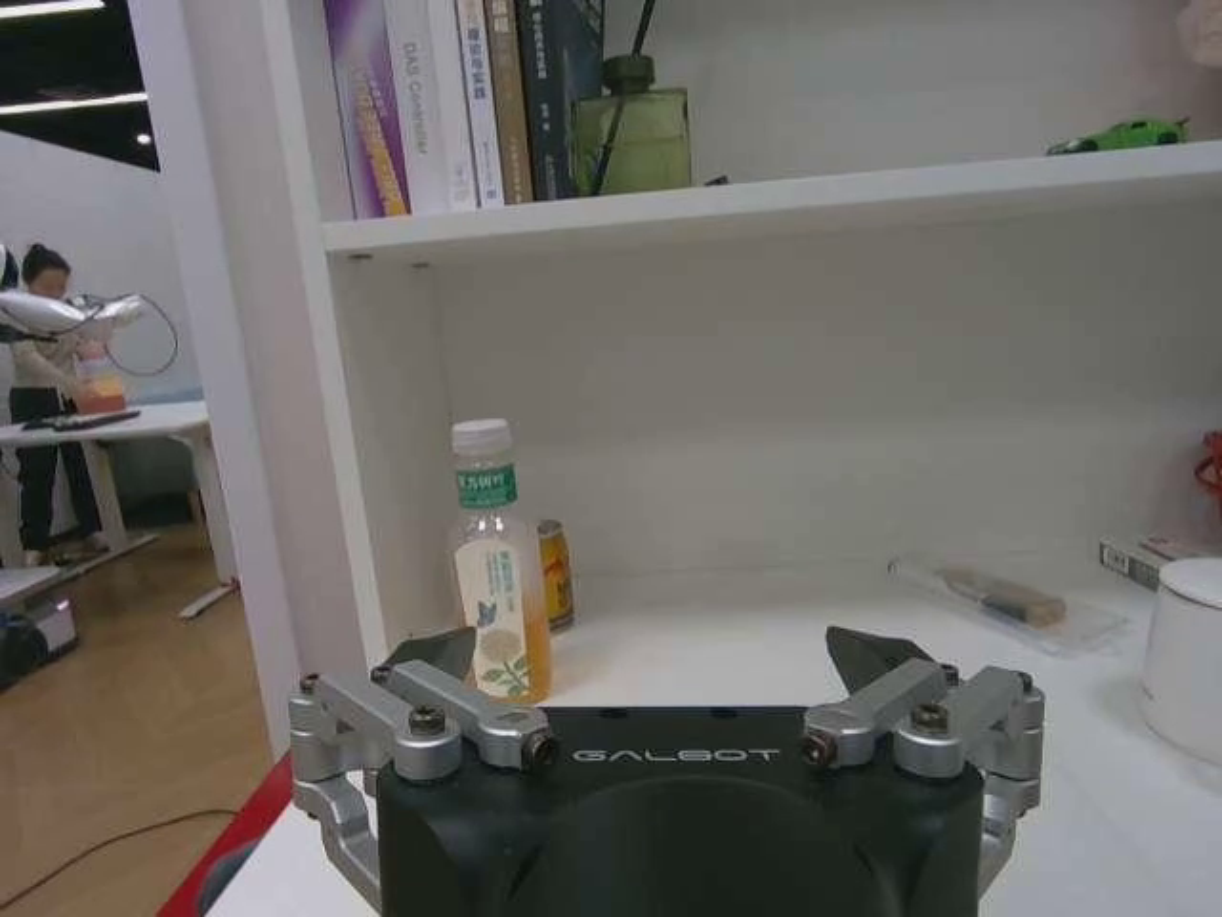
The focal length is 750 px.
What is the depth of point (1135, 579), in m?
0.664
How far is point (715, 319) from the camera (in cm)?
72.4
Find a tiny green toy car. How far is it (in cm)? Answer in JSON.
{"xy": [1127, 134], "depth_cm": 49.3}
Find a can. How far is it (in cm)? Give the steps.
Position in the image: (562, 572)
Endpoints: (552, 519), (561, 628)
Apparent size = √((561 - 552)² + (628 - 519)²) = 109 px
Physical size ≈ 9.5 cm
Depth = focal length · physical size / apparent size = 750 · 9.5 / 109 = 65.4 cm
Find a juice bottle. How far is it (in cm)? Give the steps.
Position in the image: (493, 545)
Endpoints: (452, 567), (540, 557)
Apparent size = √((540 - 452)² + (567 - 557)²) = 89 px
Physical size ≈ 6.0 cm
Depth = focal length · physical size / apparent size = 750 · 6.0 / 89 = 50.6 cm
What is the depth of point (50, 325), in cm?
244.8
